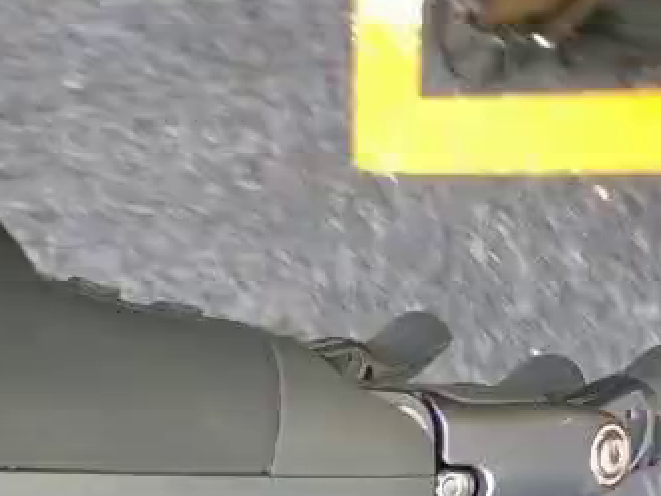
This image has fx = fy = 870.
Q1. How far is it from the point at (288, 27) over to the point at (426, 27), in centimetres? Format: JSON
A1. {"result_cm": 13.3}

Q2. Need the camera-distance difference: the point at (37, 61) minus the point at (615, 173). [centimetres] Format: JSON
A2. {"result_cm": 31.0}

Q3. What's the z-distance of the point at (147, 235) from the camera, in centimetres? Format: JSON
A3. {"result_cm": 86.7}

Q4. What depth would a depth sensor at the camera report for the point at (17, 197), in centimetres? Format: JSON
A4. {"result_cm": 95.4}

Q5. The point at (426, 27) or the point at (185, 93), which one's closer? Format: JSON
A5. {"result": "point at (426, 27)"}

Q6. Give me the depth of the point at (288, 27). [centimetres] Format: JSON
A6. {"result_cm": 77.5}

